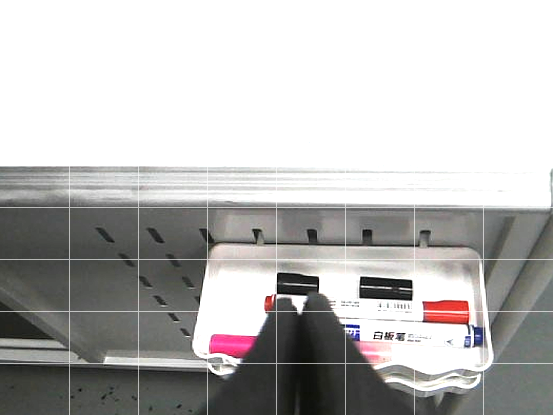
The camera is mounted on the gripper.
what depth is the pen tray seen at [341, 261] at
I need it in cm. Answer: 39.7 cm.
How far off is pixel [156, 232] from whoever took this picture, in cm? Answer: 39.3 cm.
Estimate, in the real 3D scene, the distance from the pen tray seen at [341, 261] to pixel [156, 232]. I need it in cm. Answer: 14.2 cm.
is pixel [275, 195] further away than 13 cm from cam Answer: Yes.
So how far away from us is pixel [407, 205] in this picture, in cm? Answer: 23.3 cm.
